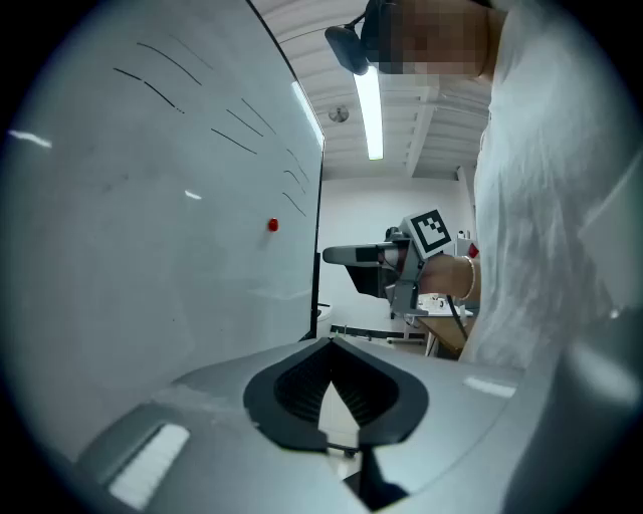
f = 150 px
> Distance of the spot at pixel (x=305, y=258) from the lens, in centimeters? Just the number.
48.9
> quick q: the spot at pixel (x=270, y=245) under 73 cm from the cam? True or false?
true
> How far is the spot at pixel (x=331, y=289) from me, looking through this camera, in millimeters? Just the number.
2375
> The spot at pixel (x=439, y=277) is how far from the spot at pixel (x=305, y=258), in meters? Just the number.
0.376
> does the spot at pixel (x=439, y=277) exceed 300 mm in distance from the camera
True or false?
false
